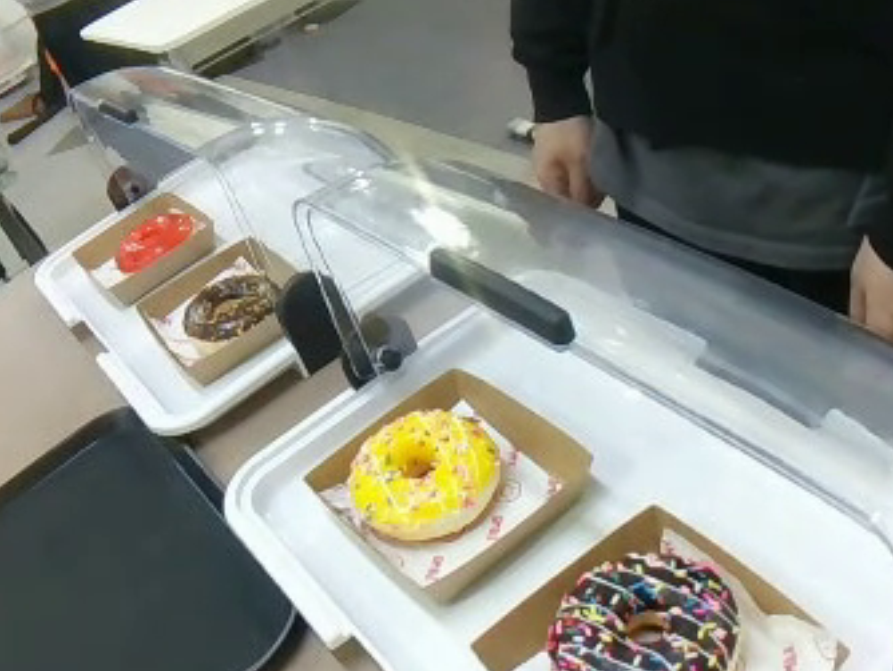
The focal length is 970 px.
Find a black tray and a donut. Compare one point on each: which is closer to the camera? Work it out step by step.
Black tray: pixel (94, 610), depth: about 65.2 cm
Donut: pixel (648, 624), depth: about 44.2 cm
Comparison: 44.2 < 65.2
Closer to the camera: donut
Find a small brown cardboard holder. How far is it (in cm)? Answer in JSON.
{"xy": [557, 463], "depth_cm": 56.7}
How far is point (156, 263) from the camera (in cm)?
92.3
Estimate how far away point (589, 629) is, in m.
0.45
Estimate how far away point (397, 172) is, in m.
0.58
